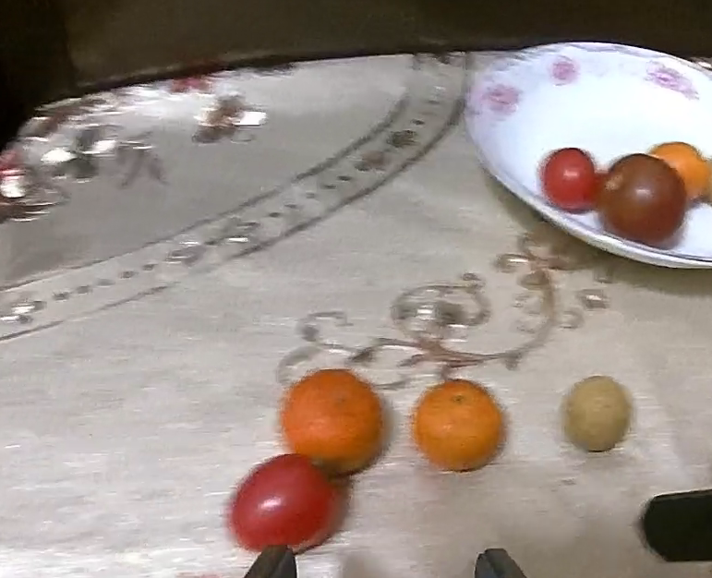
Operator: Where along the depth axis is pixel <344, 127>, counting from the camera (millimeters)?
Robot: 363
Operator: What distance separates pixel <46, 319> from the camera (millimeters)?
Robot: 272
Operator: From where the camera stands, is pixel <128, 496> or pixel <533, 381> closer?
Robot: pixel <128, 496>
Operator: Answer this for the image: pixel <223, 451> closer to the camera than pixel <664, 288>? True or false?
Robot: true
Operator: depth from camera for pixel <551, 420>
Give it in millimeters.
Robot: 239
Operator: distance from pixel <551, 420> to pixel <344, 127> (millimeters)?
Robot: 199
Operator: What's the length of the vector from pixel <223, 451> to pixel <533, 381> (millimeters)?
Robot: 117
